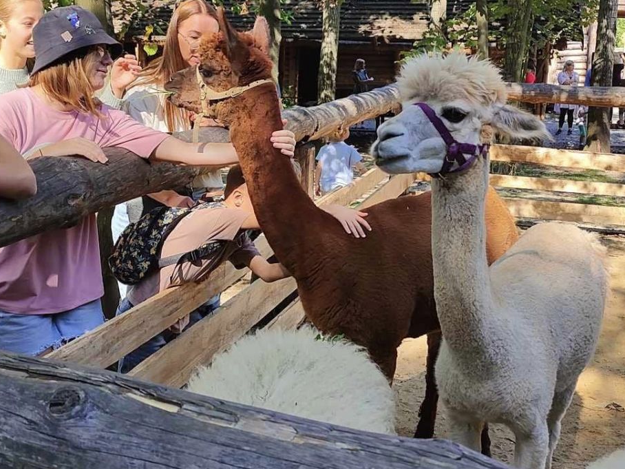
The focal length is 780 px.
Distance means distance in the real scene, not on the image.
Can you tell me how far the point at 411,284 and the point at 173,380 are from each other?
1.06m

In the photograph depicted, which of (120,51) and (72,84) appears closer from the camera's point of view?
(72,84)

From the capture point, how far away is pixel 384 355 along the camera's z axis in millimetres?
3175

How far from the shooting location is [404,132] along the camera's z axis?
2.42m

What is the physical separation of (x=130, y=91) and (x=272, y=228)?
1625mm

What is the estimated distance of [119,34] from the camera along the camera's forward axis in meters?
5.93

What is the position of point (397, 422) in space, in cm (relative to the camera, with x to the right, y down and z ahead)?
(47, 104, 450)

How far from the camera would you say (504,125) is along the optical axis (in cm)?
260

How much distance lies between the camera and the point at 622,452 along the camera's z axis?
2.15 metres

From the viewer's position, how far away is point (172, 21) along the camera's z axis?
12.0 ft

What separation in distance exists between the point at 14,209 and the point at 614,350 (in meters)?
4.79

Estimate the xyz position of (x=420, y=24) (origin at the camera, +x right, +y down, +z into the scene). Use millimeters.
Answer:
(2609, -5085, 18897)

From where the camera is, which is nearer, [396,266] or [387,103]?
[396,266]

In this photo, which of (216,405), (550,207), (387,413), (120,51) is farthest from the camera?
(550,207)

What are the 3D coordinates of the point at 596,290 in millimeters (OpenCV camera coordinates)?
(1211, 233, 3483)

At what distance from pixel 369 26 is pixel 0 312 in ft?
57.8

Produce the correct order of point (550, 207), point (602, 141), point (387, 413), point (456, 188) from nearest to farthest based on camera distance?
point (387, 413)
point (456, 188)
point (550, 207)
point (602, 141)

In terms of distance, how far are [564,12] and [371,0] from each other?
749 centimetres

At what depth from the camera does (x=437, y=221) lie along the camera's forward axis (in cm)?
262

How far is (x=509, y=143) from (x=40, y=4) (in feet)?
25.5

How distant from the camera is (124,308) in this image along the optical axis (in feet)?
12.4

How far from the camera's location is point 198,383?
6.93 feet

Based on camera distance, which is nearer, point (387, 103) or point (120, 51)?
point (120, 51)
